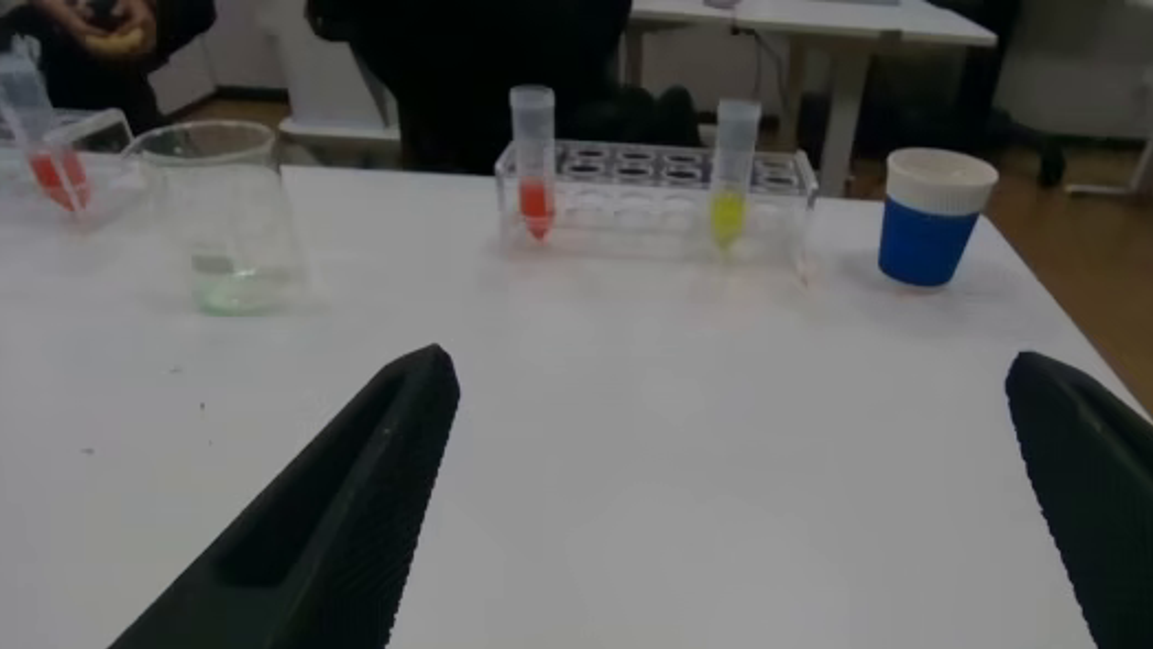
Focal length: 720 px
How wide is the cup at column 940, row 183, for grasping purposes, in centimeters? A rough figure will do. 6 cm
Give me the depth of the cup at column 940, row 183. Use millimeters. 494 mm
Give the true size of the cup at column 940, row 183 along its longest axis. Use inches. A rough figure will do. 4 in
